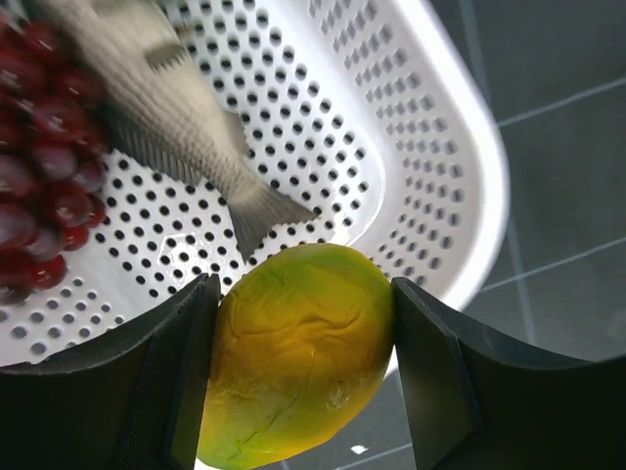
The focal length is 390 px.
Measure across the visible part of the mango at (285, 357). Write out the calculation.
Actual span ≈ 5.6 cm
Edge pixels: (213, 347), (384, 372)
Span in the image = √((384 - 213)² + (372 - 347)²) = 173 px
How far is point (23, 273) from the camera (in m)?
0.18
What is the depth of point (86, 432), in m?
0.06
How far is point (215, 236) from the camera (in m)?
0.24
